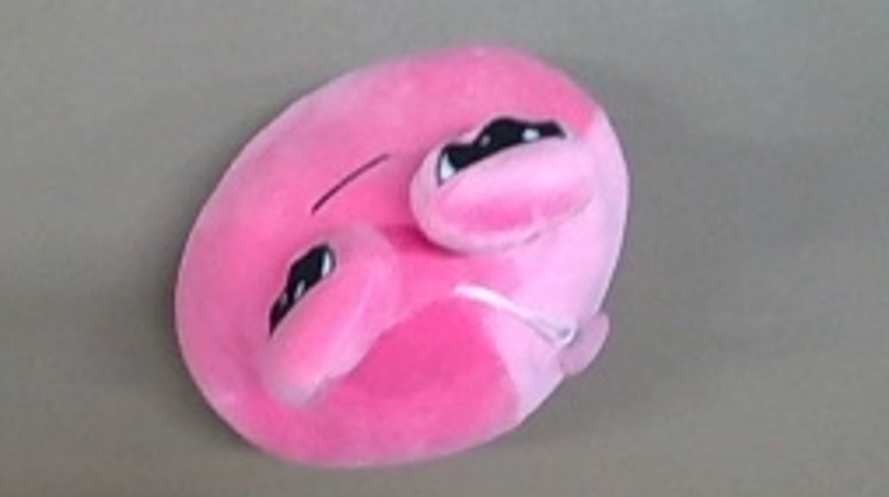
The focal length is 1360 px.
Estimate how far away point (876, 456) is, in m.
0.62
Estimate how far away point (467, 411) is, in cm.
50.4
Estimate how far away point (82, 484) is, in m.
0.65
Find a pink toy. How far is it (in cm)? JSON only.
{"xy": [404, 253], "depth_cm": 45.7}
